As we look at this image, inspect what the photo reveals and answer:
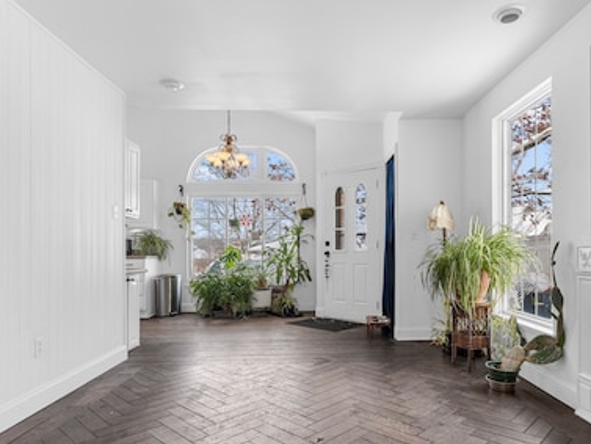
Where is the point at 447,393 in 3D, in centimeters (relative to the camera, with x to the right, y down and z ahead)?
(99, 112, 277)

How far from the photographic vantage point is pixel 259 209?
7.28 m

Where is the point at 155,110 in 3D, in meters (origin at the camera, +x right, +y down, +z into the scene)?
(-2.10, -1.68, 7.44)

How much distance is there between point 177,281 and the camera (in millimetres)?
6988

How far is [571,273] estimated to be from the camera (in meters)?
2.52

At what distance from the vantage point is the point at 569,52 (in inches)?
103

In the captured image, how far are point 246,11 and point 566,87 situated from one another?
1946mm

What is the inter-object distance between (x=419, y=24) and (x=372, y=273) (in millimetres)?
3364

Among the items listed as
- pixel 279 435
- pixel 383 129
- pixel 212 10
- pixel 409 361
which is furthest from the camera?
pixel 383 129

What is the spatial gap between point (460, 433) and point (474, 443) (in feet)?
0.36

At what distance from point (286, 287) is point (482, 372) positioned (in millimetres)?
3810

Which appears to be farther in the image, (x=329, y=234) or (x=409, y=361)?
(x=329, y=234)

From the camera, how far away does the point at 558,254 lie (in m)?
2.68

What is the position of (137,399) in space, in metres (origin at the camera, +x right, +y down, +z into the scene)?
(-0.98, 1.13, 2.92)

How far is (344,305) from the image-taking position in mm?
5880

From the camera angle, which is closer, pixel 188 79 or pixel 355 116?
pixel 188 79

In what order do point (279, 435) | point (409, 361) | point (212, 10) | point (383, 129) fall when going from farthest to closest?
point (383, 129) > point (409, 361) > point (212, 10) > point (279, 435)

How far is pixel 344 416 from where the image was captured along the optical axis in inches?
97.0

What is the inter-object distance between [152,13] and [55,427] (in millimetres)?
2359

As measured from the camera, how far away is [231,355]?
402 cm

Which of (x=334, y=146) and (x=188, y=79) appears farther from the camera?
(x=334, y=146)

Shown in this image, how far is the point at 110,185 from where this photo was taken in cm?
388

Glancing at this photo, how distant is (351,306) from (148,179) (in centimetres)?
366
